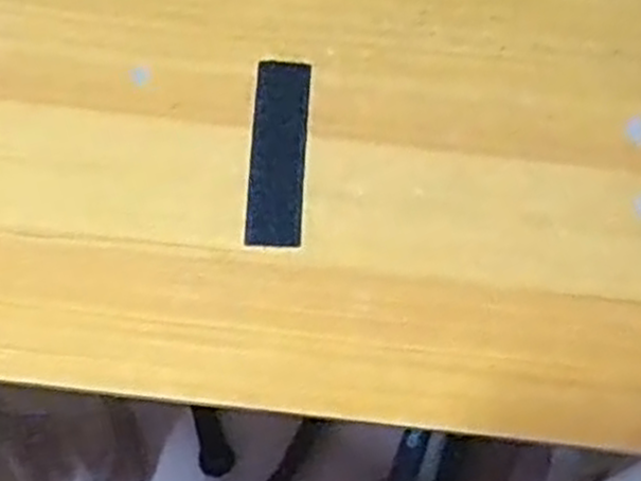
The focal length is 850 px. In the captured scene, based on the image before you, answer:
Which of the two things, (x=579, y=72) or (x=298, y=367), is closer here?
(x=298, y=367)

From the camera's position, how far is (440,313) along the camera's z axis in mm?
297

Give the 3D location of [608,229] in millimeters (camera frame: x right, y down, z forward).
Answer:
(102, -4, 307)

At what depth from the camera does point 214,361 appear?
0.924 feet

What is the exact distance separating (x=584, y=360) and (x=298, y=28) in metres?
0.156

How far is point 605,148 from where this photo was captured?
315mm

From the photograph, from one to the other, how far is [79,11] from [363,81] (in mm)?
111

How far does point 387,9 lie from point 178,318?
0.141 meters

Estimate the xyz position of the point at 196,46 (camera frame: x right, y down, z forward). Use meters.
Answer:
(-0.046, -0.073, 0.315)

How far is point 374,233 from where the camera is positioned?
0.301 m

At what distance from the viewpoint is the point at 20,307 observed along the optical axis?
0.287 metres

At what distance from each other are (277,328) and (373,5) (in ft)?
0.422

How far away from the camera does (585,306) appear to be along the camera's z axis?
0.984ft

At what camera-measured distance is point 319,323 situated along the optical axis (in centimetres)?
29.1

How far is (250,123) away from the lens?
0.998ft

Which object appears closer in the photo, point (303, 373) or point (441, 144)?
point (303, 373)

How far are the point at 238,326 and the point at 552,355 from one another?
4.21 inches

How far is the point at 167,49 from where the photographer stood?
31.5 cm

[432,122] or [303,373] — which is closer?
[303,373]

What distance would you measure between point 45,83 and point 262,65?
8.1 centimetres

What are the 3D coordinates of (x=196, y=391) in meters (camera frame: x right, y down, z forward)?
(-0.041, 0.050, 0.278)
